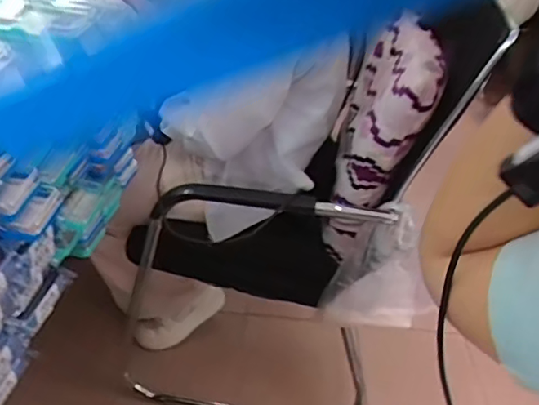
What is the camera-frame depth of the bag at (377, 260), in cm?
86.0
